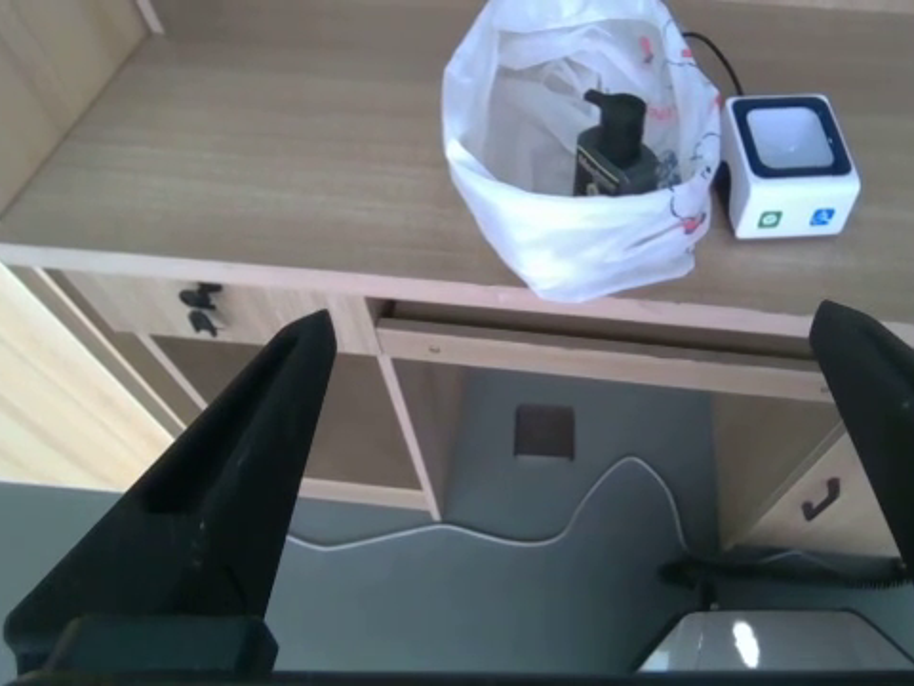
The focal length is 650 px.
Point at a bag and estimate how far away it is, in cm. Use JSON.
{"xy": [560, 210], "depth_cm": 42.1}
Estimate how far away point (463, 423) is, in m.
1.226
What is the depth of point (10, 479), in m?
1.092
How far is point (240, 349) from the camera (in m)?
0.895
